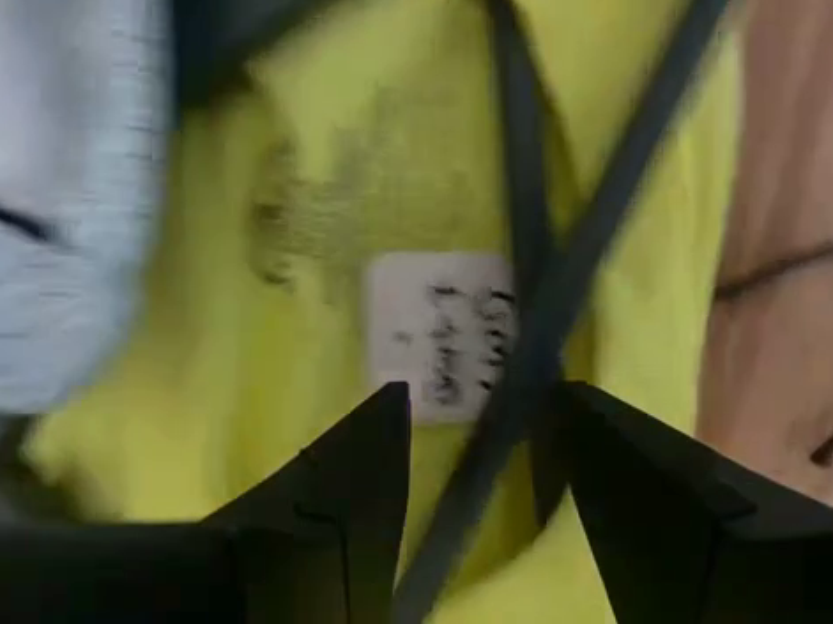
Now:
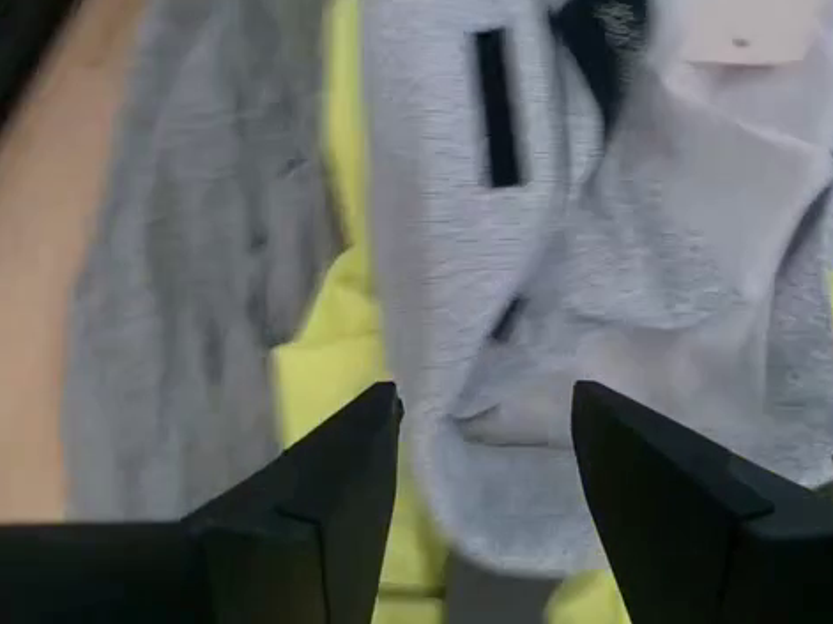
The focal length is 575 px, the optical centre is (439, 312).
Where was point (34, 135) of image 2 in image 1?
out of view
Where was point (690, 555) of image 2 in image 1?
on the gripper
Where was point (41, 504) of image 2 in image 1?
out of view
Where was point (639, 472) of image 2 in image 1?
on the gripper
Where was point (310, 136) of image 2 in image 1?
out of view
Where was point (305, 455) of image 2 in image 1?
on the gripper
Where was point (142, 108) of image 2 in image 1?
out of view
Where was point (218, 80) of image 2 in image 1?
out of view
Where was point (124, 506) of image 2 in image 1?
out of view
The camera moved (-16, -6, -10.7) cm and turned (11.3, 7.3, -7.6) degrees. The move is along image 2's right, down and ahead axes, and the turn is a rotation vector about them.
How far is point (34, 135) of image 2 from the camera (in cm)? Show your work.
Match in image 1: out of view, so can't triangulate
Estimated depth ≈ 22.7 cm
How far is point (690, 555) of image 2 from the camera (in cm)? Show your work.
Match in image 1: it moves with the camera, so can't triangulate
Estimated depth ≈ 6.7 cm
